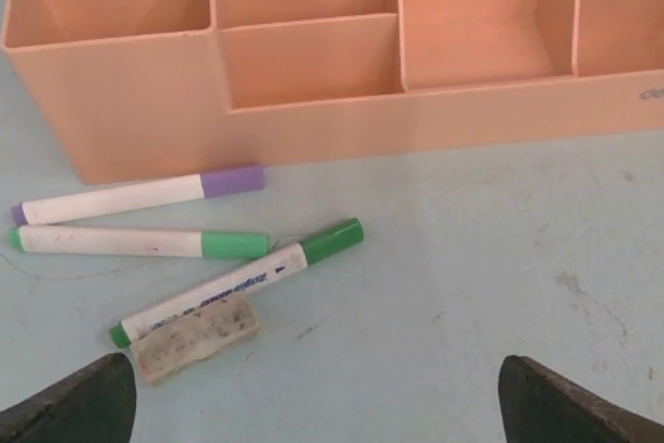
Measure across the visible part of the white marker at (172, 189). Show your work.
True size ≈ 12.1 cm
Endpoints: (14, 216), (263, 175)
Size in pixels = √((263 - 14)² + (216 - 175)²) = 252 px
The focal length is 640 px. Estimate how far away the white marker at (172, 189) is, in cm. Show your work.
Depth = focal length · true size / size in pixels = 640 · 12.1 / 252 = 30.7 cm
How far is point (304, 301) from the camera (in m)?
0.293
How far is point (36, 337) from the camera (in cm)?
28.8
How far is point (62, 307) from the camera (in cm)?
29.5
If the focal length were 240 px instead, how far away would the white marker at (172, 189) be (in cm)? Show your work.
Depth = focal length · true size / size in pixels = 240 · 12.1 / 252 = 11.5 cm
